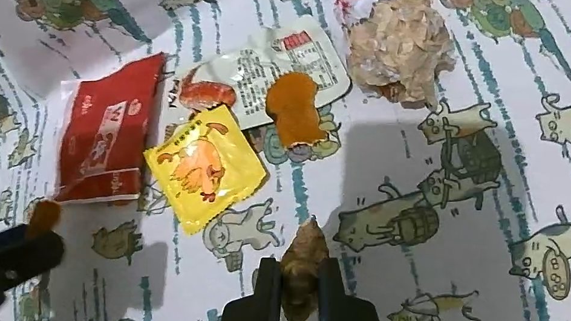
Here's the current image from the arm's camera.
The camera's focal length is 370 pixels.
[request] What does the yellow sachet measure across?
(A) 0.220 m
(B) 0.091 m
(C) 0.058 m
(D) 0.141 m
[reply] C
